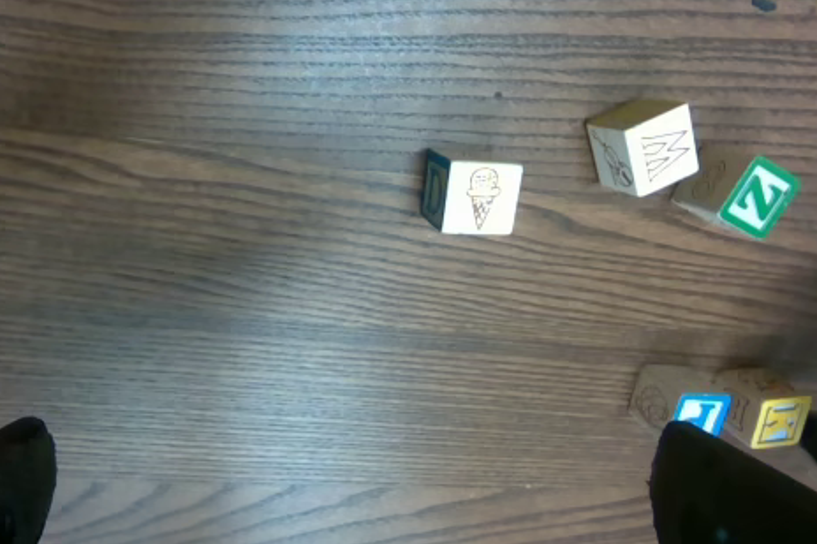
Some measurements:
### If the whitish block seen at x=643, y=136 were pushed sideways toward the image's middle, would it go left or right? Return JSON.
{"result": "left"}

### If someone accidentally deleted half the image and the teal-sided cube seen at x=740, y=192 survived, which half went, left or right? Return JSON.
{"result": "left"}

